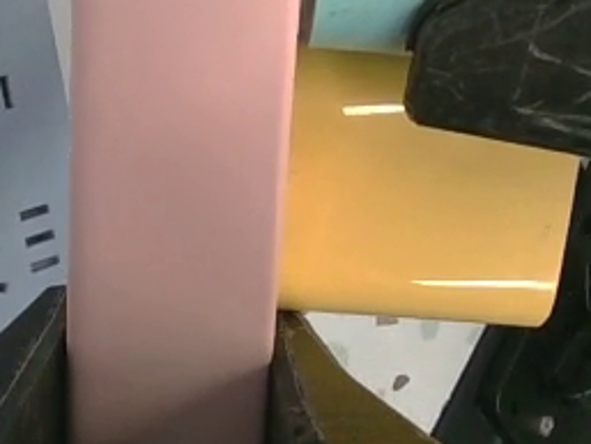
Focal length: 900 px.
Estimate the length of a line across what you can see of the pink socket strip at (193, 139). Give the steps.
Actual size ≈ 2.5 cm
Endpoints: (73, 138), (285, 141)
Size in pixels = √((285 − 73)² + (141 − 138)²) = 212 px
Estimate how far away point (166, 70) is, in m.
0.10
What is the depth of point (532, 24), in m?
0.10
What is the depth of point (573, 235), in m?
0.41
